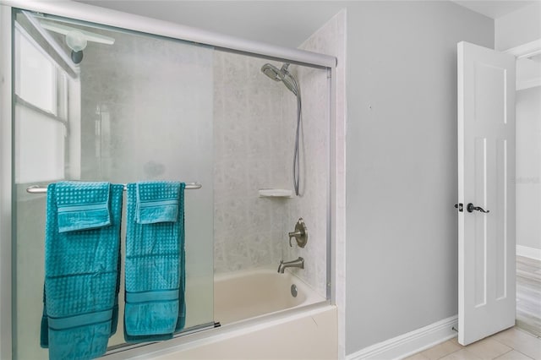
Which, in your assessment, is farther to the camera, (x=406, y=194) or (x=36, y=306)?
(x=406, y=194)

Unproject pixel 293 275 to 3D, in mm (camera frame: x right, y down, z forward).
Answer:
(179, 738, 2119)

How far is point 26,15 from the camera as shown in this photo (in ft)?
3.59

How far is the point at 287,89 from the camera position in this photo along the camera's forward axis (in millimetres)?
2258

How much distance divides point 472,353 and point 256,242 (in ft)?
5.38

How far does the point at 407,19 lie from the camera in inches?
69.6

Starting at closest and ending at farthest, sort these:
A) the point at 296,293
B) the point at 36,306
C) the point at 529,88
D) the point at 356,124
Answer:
the point at 36,306, the point at 356,124, the point at 296,293, the point at 529,88

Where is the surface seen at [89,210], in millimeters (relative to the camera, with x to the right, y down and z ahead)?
(-720, 123, 1095)

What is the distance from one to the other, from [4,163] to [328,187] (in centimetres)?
152

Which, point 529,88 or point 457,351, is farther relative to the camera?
point 529,88

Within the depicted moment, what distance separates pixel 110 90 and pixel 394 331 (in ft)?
6.90

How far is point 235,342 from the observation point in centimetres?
139

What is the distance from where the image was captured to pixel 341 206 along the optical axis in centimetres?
163

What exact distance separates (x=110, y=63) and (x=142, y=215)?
0.69 meters

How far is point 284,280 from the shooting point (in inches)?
86.0

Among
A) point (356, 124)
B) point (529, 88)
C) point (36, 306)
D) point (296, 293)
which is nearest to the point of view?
point (36, 306)

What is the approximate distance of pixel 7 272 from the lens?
1058 millimetres

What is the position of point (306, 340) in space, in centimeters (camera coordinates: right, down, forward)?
(20, 91, 156)

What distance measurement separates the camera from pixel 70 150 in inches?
46.5

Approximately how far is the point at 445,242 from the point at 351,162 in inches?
39.3

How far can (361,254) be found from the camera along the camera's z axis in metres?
1.65

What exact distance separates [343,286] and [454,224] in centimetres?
102

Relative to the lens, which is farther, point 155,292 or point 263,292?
point 263,292
